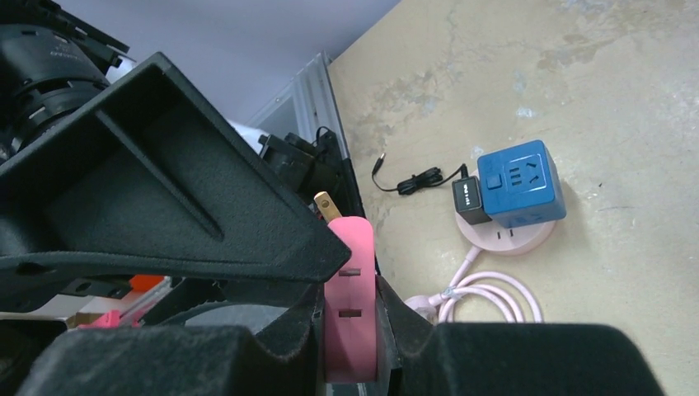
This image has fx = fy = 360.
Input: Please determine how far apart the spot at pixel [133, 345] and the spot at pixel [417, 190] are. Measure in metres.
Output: 0.463
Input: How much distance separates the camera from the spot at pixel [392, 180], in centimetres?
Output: 51.7
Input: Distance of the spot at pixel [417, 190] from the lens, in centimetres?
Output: 48.3
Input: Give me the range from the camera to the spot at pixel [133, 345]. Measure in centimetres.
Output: 3.3
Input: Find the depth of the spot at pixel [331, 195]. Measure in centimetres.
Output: 56.3
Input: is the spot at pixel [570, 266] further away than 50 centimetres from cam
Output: Nope.
